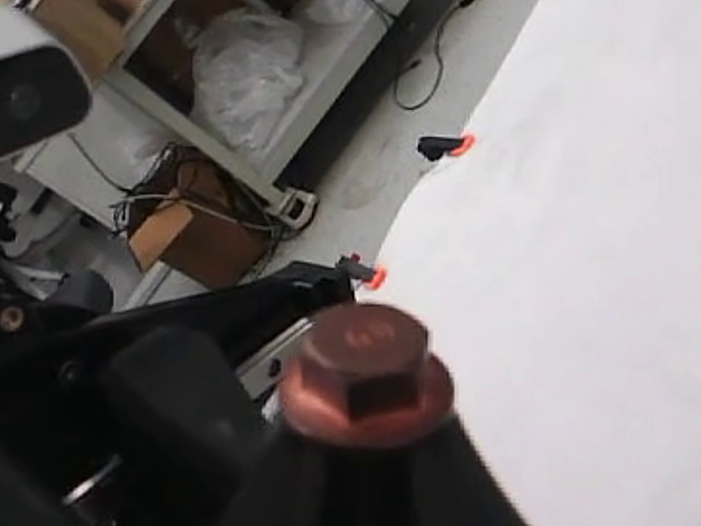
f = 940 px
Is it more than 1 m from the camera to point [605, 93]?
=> no
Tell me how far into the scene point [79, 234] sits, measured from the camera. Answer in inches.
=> 113.5 in from the camera.
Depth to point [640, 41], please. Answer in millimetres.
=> 636 mm from the camera.
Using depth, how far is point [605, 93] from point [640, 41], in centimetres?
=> They're about 4.4 cm apart.
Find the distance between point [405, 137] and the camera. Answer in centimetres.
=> 213.4 cm.
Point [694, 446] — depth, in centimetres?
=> Maybe 44.4 cm.
